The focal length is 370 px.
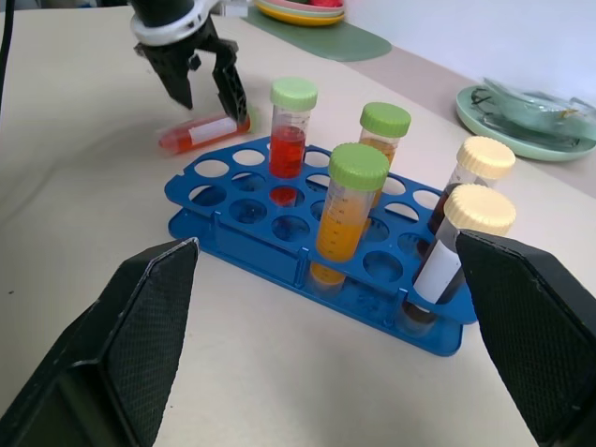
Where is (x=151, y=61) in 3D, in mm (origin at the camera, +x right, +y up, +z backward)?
(-124, 138, -315)

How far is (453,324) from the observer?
0.887ft

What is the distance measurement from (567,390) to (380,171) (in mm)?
153

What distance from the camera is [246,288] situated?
0.903ft

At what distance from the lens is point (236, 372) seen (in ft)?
0.75

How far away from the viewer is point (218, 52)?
0.34m

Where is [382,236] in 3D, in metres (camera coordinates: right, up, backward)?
(0.063, -0.010, -0.278)

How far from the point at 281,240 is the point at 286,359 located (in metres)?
0.08

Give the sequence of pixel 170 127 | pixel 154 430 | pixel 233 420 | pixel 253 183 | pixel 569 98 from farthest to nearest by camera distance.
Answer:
pixel 569 98, pixel 170 127, pixel 253 183, pixel 233 420, pixel 154 430

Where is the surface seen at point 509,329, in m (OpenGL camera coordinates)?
(0.043, -0.022, -0.076)

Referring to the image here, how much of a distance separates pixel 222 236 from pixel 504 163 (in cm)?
19.2

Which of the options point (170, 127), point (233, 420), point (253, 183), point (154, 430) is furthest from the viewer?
point (170, 127)

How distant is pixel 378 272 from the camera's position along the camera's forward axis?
0.26 m

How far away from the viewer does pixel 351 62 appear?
638 mm

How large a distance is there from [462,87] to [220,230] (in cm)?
53.2

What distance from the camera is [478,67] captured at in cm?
63.6

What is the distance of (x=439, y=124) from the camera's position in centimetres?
51.3

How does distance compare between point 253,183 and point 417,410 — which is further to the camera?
point 253,183

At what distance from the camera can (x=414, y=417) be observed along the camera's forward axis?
0.22m

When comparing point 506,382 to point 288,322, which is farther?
point 288,322

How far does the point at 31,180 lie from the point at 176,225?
0.14 metres

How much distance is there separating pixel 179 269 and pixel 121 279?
17 mm

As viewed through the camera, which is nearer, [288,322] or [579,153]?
[288,322]
